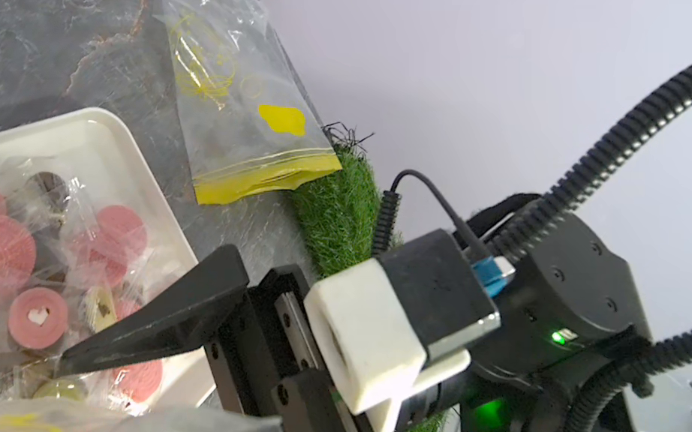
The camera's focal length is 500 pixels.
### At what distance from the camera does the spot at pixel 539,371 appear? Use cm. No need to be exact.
23

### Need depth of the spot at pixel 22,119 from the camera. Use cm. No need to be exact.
33

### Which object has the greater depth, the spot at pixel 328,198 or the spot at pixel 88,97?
spot at pixel 328,198

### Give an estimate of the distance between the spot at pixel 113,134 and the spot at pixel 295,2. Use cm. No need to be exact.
43

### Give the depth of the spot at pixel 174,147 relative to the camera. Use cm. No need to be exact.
46

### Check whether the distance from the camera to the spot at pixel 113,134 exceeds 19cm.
yes

